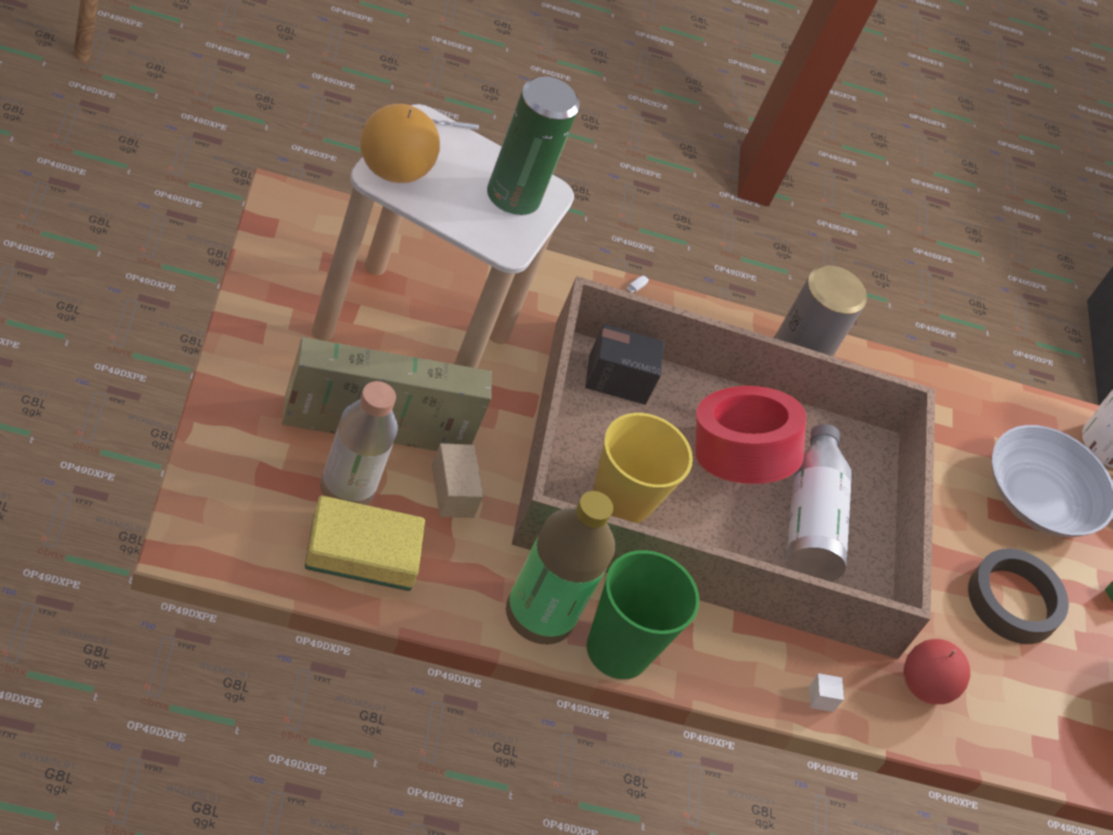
estimated 3D distance, the sponge at 364,544 to the can at 824,310 = 1.8 ft.
the can at 824,310 depth value = 6.6 ft.
the cube at 825,692 depth from viewpoint = 6.0 ft.
camera depth of the sponge at 364,544 = 5.8 ft.
